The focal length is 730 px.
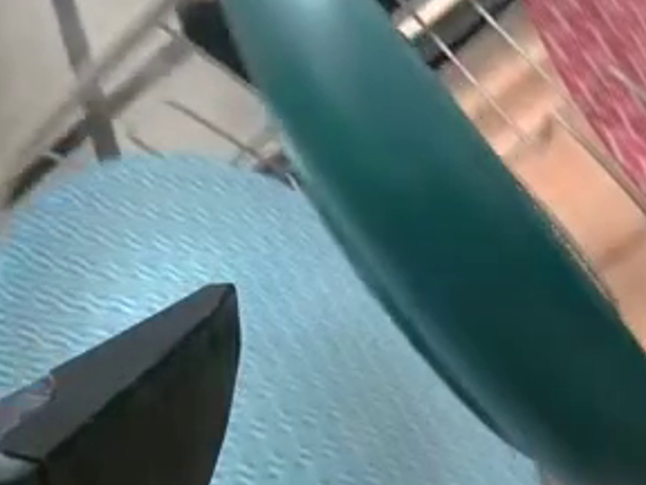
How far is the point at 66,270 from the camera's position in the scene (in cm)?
23.9

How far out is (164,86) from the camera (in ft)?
5.713

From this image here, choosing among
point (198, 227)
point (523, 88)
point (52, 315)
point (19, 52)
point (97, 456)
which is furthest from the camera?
point (19, 52)

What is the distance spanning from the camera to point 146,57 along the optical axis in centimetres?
180.0

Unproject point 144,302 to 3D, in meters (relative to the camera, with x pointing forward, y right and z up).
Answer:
(0.256, -0.060, -0.020)

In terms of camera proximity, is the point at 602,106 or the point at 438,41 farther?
the point at 438,41

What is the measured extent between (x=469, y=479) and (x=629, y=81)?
6.72 inches

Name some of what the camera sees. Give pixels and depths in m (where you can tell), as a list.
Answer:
- light blue plate [324,396]: 0.270 m
- dark teal plate [436,272]

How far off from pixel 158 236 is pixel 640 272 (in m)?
0.202

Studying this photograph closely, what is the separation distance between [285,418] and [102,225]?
9.1cm

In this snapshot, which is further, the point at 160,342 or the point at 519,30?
the point at 519,30

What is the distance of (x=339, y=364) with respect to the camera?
28.4cm

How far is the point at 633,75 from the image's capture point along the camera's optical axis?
11.03 inches

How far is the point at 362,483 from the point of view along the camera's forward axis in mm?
254

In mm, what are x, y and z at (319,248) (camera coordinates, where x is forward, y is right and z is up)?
(322, -1, -2)

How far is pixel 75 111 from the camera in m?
1.902

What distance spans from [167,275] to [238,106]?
4.487 ft

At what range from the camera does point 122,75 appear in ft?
6.015
